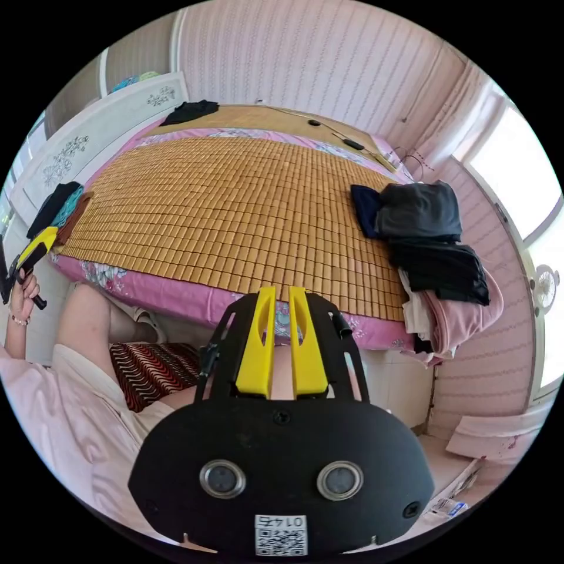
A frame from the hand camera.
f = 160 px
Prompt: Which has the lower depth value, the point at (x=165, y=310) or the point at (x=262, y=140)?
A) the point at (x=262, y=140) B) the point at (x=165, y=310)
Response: B

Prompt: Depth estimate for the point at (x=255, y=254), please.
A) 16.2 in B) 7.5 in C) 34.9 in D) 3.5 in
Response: A

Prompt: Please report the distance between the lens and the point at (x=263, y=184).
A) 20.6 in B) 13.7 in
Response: A

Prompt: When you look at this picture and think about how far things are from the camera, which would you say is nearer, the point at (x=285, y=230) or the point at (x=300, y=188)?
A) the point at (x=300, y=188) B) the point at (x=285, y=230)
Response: B

